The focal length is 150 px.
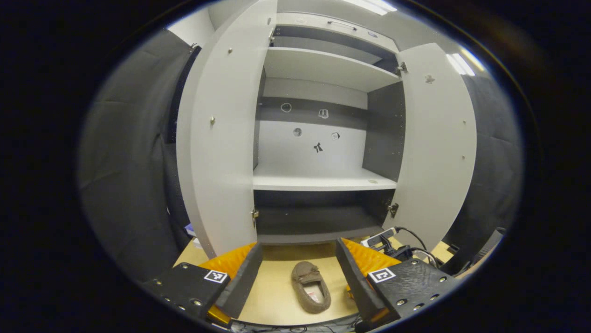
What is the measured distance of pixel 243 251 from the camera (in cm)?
10.8

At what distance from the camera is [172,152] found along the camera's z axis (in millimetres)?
547

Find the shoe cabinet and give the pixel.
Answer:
[323,138]

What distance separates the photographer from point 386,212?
41.9 cm

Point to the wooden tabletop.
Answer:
(276,297)

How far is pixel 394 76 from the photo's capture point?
315 millimetres

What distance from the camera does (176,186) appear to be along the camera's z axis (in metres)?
0.574

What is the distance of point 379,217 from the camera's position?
0.450m

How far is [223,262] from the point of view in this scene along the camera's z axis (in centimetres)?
8.4

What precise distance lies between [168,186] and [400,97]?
110.3 cm

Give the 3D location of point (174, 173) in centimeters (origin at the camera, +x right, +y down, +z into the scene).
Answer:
(-60.9, 3.6, 56.3)

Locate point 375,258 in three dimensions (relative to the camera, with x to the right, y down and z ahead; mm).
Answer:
(64, 84, 84)

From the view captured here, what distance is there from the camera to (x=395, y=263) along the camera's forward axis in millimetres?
71
